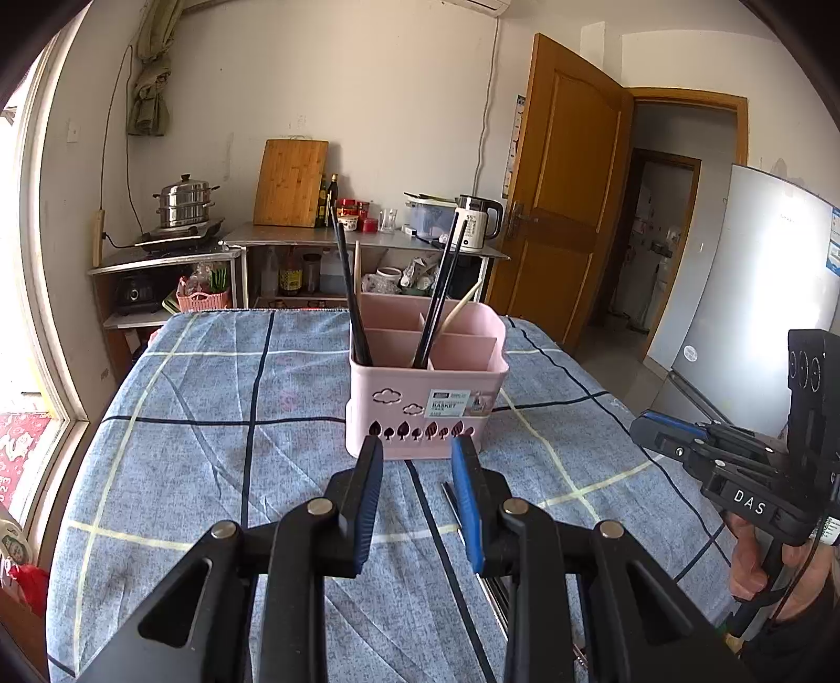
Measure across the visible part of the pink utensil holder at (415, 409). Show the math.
Real size ≈ 13.8 cm
Opposite edges: (351, 374), (501, 384)
Size in pixels = √((501 - 351)² + (384 - 374)²) = 150 px
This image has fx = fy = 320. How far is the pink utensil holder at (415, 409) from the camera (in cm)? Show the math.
Distance = focal length × real size / size in pixels = 320 × 13.8 / 150 = 29.4 cm
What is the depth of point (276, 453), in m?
0.297
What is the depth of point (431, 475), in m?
0.306
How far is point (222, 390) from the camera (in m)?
0.355
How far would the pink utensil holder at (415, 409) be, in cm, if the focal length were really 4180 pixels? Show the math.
Distance = focal length × real size / size in pixels = 4180 × 13.8 / 150 = 384.6 cm
